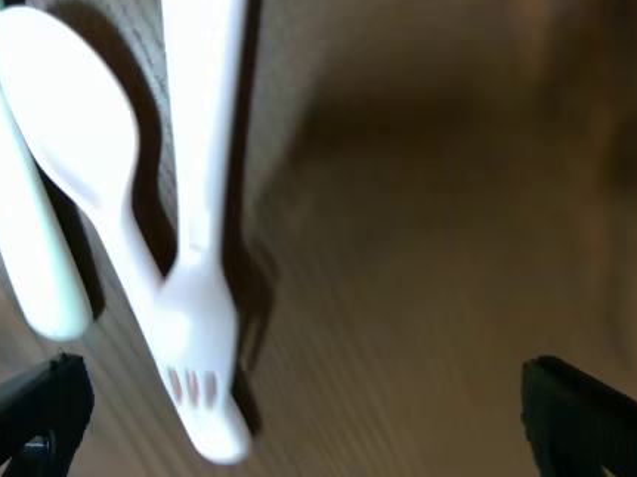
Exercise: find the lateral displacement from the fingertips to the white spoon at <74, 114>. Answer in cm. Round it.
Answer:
left 6
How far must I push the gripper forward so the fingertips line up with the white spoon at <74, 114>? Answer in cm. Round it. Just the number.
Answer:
5
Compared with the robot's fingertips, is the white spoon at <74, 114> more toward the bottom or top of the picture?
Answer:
top
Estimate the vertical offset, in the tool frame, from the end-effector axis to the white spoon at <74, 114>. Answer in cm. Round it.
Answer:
up 4
